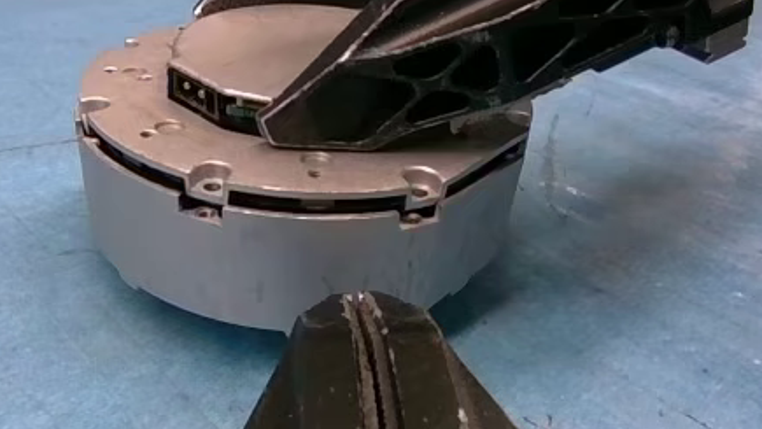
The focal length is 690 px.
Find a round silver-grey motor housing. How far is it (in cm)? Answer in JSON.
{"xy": [235, 228], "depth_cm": 11.7}
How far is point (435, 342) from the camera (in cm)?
7.8
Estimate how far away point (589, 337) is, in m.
0.151
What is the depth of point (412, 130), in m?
0.118
